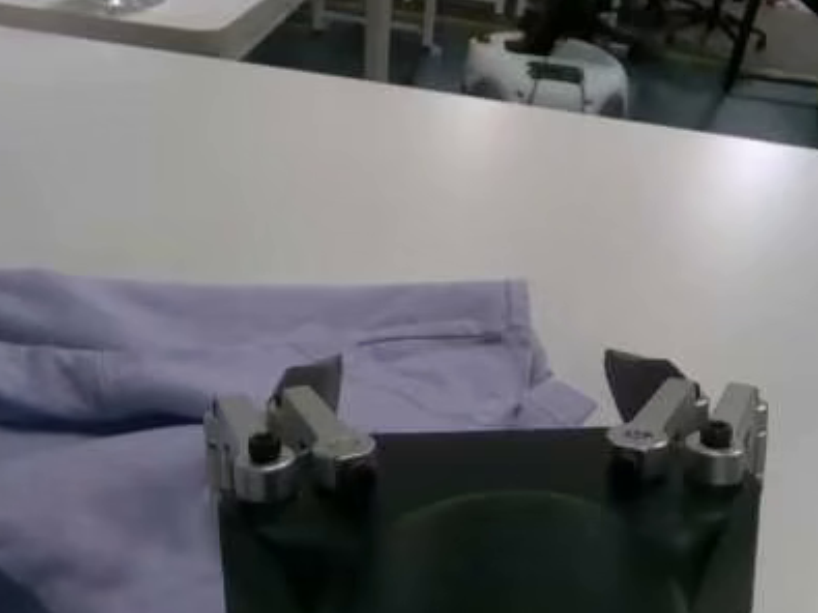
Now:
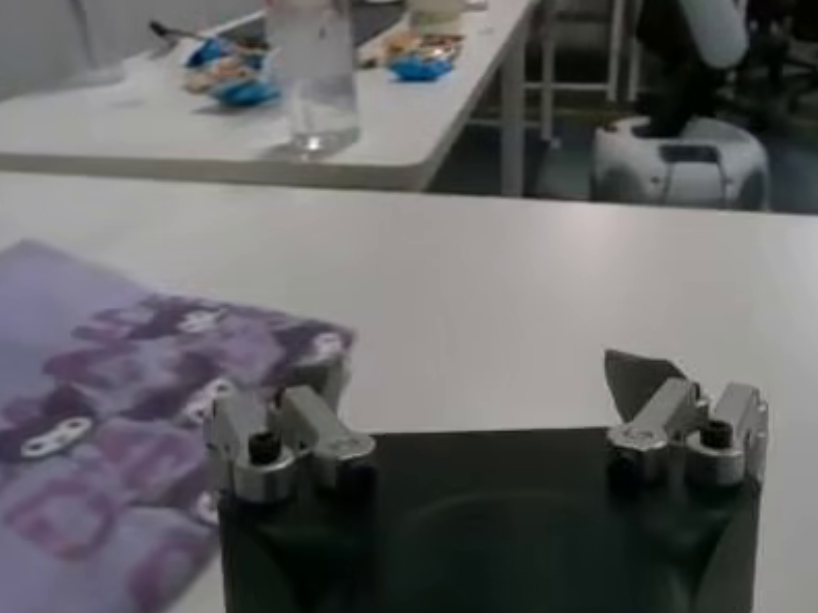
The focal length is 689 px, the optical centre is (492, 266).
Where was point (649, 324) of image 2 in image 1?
[369, 177]
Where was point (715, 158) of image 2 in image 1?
[578, 79]
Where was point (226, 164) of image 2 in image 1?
[15, 10]
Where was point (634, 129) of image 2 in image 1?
[507, 43]
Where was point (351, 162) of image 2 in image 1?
[150, 22]
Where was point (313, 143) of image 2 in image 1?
[114, 0]
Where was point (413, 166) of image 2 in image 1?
[214, 32]
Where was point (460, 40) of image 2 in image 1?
out of view
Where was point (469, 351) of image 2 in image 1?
[200, 185]
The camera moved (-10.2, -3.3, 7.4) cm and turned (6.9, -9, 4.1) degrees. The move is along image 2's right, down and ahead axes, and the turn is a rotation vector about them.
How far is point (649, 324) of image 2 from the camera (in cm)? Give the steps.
In image 1: (369, 177)
Lens distortion: small
With the camera's turn undone = (369, 177) rotated by (-6.9, 9, -4.1) degrees = (476, 266)
Disparity in x = 476 − 649 = -173 px
Pixels from centre = 476 − 492 = -16 px
Depth = (focal length × move right − pixels from centre × move ahead) / disparity = (689 × (-10.2) − (-16) × 7.4) / (-173) = (-7027.8 − (-118.4)) / (-173) = -6909.4 / (-173) = 39.9 cm
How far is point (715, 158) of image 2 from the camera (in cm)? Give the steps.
In image 1: (578, 79)
Lens distortion: small
With the camera's turn undone = (578, 79) rotated by (-6.9, 9, -4.1) degrees = (676, 152)
Disparity in x = 676 − 715 = -39 px
Pixels from centre = 676 − 492 = 184 px
Depth = (focal length × move right − pixels from centre × move ahead) / disparity = (689 × (-10.2) − 184 × 7.4) / (-39) = (-7027.8 − 1361.6) / (-39) = -8389.4 / (-39) = 215.1 cm
